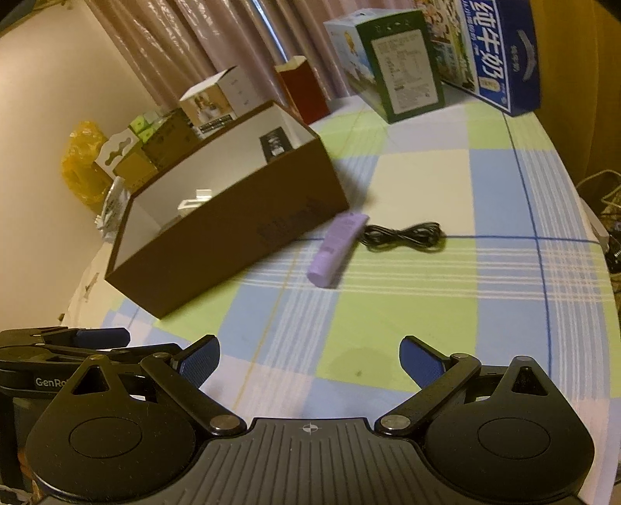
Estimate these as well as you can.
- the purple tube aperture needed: 3.2 centimeters
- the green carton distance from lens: 36.2 centimeters
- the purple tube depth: 35.4 centimeters
